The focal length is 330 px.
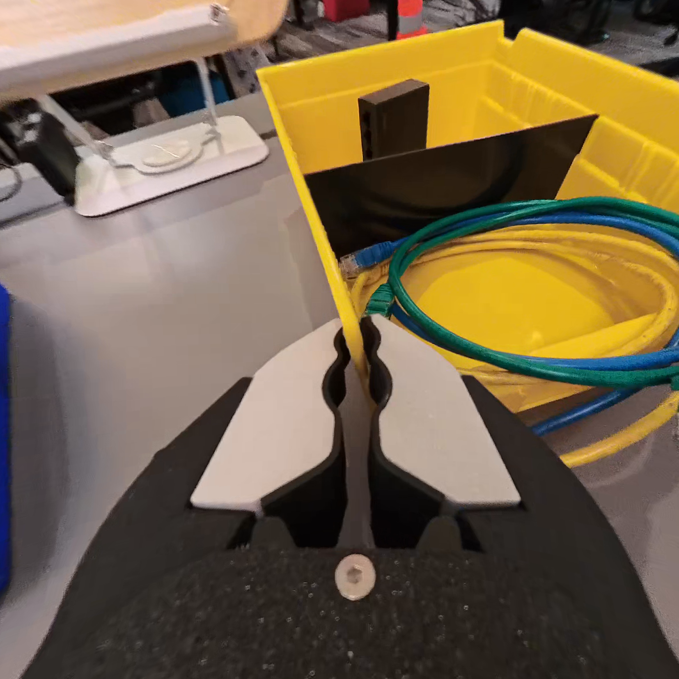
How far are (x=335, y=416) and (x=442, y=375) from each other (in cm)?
3.4

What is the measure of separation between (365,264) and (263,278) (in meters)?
0.106

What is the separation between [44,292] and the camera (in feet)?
1.042

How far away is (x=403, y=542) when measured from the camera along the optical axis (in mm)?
153

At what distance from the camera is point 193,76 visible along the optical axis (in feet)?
6.346

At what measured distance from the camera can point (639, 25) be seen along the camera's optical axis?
241.8cm

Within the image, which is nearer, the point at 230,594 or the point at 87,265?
the point at 230,594

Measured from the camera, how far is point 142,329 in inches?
10.68

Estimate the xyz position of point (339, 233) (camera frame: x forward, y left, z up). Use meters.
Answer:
(0.237, -0.001, 0.075)

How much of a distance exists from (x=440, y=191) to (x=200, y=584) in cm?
24.6

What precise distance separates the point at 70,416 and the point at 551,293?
1.100 ft

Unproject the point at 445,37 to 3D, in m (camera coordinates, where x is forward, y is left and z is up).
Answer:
(0.273, -0.089, 0.250)

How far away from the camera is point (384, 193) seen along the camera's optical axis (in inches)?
8.67

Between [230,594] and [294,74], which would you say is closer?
[230,594]

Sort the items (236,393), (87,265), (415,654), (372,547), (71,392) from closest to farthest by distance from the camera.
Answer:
(415,654), (236,393), (372,547), (71,392), (87,265)

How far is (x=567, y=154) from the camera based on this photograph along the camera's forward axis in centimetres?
22.5

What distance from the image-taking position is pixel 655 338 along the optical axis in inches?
5.29

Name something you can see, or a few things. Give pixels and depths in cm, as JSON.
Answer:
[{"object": "yellow bin", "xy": [500, 51], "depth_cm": 27.7}, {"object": "black divider", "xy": [436, 191], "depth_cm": 22.9}]
